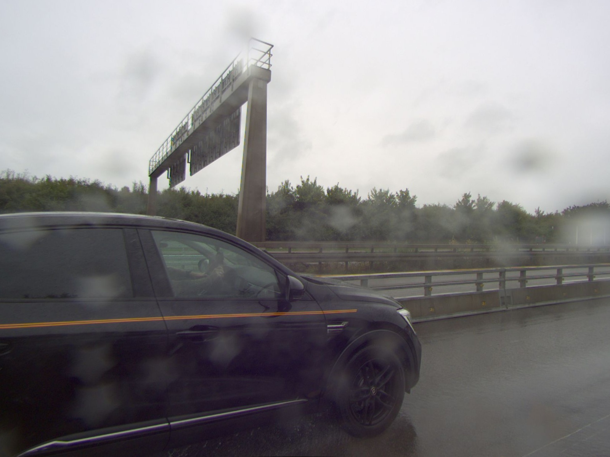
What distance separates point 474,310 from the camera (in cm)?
742

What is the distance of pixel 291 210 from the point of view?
44961 mm

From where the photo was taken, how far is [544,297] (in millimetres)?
9080

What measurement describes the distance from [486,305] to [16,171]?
4362 cm

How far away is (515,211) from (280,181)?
148 ft

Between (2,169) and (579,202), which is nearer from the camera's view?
(2,169)

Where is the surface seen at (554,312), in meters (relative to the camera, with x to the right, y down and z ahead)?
(5.58, 1.80, 8.53)

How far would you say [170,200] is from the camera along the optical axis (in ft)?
119

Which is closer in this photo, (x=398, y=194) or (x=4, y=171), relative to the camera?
(x=4, y=171)

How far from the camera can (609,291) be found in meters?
10.4

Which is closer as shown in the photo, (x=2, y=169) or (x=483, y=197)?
(x=2, y=169)

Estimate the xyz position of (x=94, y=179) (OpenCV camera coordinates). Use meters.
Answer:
(-19.58, -4.39, 34.40)

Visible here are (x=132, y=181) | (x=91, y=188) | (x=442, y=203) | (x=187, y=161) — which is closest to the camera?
(x=187, y=161)

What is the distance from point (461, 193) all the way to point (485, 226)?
267 inches

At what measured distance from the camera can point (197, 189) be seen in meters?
45.3

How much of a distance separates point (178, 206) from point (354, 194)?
78.6ft

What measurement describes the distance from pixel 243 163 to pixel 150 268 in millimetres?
12422

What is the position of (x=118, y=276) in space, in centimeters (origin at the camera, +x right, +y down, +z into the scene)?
(-138, 34, 274)

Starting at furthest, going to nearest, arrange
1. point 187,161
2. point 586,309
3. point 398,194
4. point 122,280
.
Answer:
point 398,194 → point 187,161 → point 586,309 → point 122,280

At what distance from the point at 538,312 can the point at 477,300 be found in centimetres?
171

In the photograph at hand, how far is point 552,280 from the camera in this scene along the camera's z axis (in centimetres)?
919

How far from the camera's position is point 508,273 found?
7468mm

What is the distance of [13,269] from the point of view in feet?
8.32
